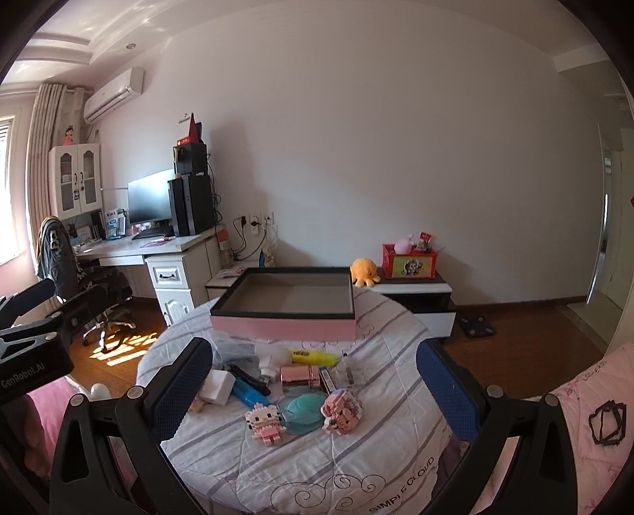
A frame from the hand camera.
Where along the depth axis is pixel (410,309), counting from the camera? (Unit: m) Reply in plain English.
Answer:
Somewhere near 1.29 metres.
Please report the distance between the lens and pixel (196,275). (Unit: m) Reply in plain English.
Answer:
About 1.29 metres from the camera.
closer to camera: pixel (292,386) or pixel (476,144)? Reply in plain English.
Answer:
pixel (292,386)
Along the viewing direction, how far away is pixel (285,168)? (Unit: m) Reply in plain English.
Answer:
That's 1.46 metres.
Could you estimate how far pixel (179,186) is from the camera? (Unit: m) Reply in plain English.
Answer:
The depth is 1.22 metres.
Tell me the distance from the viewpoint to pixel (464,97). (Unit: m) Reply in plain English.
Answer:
I'd estimate 1.12 metres.
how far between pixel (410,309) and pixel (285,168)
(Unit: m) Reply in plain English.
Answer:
Around 1.14 metres, point to point.
